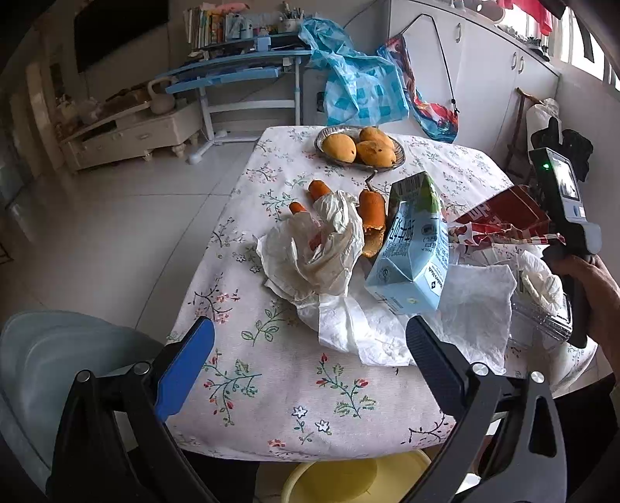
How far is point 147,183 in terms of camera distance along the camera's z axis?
3.674ft

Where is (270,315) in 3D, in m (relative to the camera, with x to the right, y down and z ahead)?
(-0.030, 0.050, 0.181)

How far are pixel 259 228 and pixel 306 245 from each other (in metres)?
0.073

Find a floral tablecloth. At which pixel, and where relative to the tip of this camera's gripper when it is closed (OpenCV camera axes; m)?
(271, 387), offset (-0.025, 0.058, 0.012)

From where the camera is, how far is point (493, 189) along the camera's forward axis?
0.322 meters

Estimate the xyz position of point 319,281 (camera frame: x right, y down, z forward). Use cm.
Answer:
(0.8, 2.2, 17.2)

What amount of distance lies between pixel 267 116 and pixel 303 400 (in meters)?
1.560

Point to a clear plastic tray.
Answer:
(538, 312)

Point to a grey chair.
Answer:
[50,379]

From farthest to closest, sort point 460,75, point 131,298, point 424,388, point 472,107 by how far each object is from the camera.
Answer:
1. point 472,107
2. point 460,75
3. point 131,298
4. point 424,388

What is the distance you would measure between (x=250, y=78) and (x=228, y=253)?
92.6 centimetres

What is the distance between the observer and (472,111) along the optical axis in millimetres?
940

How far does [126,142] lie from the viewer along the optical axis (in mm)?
1173

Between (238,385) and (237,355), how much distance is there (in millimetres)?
24

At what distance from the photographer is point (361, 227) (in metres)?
0.167

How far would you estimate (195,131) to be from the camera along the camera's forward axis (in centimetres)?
130.4

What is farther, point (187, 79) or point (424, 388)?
point (187, 79)

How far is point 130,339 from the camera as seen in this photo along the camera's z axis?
38.4cm

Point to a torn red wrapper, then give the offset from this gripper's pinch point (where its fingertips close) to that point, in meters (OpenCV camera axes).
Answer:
(504, 221), offset (0.161, -0.060, 0.016)

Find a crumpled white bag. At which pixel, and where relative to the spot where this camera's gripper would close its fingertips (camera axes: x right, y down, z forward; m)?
[314, 248], offset (0.005, -0.037, 0.057)

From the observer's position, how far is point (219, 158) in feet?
4.104

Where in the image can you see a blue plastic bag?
(357, 85)

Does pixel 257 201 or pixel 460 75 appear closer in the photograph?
pixel 257 201
